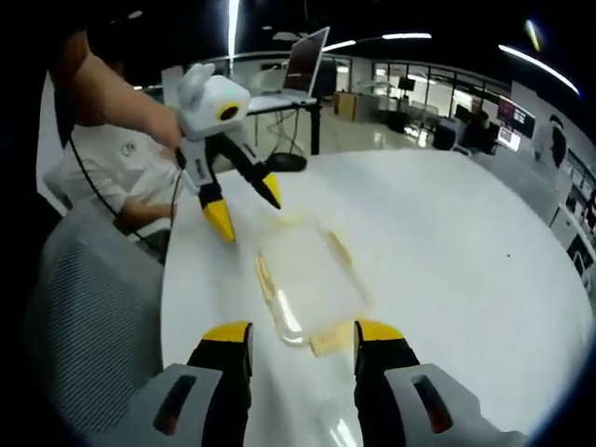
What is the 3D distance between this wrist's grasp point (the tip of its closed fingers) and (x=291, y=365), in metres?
0.084

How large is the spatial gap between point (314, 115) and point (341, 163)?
0.320 m

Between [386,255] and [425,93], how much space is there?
18.661 ft

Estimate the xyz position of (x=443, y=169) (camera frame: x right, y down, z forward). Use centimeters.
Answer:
(48.1, -20.1, 51.3)

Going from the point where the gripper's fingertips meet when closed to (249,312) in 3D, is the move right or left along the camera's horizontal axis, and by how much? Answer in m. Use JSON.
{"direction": "left", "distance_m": 0.068}

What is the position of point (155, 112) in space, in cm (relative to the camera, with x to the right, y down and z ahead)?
(-18.9, -15.3, 16.9)

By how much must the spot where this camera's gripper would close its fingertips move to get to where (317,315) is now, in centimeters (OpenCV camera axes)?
(0.7, 3.7, 7.2)

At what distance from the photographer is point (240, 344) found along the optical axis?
81mm

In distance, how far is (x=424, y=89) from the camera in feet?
11.098

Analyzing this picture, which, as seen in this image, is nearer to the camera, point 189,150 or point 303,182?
point 189,150

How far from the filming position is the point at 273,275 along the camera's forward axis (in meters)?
0.239

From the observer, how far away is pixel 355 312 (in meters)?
0.200

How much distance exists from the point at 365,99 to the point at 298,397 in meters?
5.117

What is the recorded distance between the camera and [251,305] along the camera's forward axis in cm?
20.8

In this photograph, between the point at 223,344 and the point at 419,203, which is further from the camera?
the point at 419,203

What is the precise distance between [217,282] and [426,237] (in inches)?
12.70

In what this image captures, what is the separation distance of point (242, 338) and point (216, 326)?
13.0 cm

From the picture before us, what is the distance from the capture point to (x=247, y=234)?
293 millimetres

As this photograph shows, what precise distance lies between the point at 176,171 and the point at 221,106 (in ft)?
1.993

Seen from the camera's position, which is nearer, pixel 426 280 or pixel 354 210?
pixel 426 280

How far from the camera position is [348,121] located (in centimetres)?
411.3

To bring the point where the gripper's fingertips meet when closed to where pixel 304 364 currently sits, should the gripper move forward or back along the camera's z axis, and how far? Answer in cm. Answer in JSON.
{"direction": "forward", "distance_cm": 3.2}

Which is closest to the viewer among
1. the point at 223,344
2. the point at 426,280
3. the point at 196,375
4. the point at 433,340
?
the point at 196,375

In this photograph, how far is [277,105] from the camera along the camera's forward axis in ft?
1.535

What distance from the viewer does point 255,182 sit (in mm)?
245

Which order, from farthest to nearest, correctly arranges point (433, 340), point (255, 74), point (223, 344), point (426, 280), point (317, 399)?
point (255, 74), point (426, 280), point (433, 340), point (317, 399), point (223, 344)

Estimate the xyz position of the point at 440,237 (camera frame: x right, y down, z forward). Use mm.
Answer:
(243, 12, 281)
